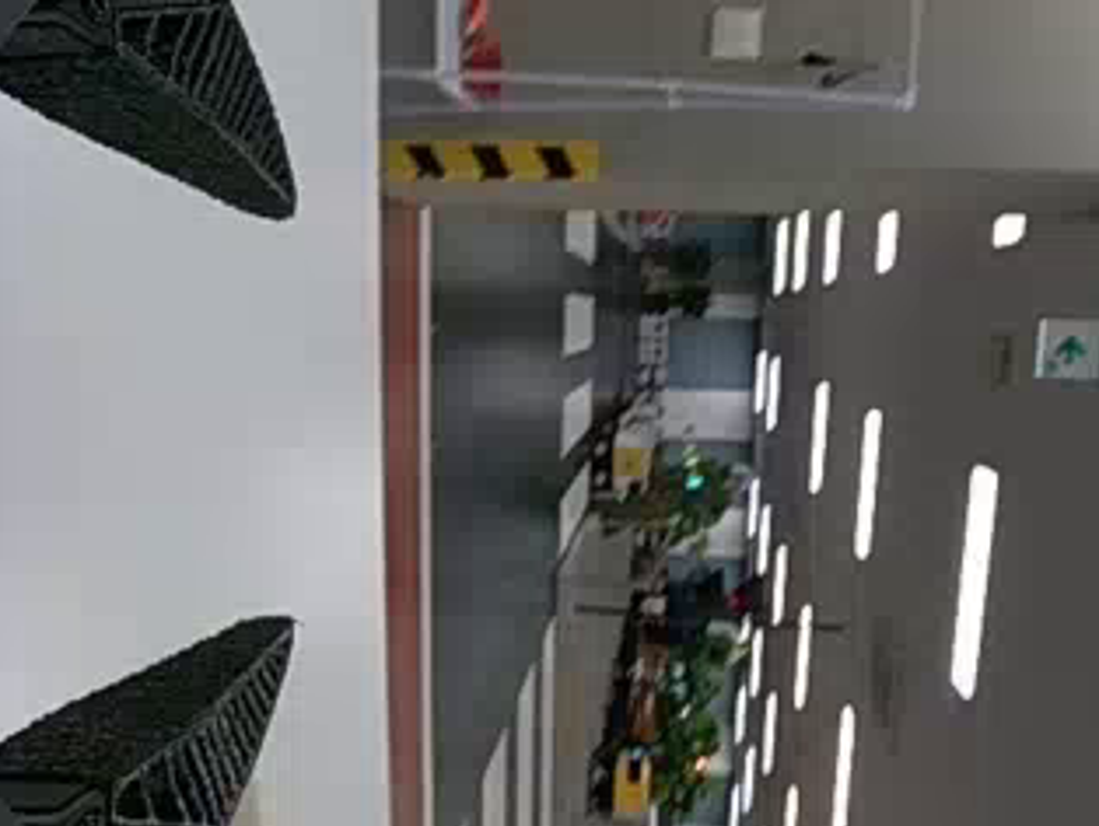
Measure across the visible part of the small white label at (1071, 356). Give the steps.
Actual size: about 23.0 cm
Opposite edges: (1071, 320), (1071, 379)
Apparent size = 379 - 320 = 59 px
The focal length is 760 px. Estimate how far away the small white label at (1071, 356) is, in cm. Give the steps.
Depth = focal length * actual size / apparent size = 760 * 23.0 / 59 = 296.3 cm
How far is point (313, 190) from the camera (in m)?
0.525
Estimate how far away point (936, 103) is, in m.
1.981
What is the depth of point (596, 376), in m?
8.869
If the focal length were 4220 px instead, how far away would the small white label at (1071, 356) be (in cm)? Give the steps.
Depth = focal length * actual size / apparent size = 4220 * 23.0 / 59 = 1645.1 cm
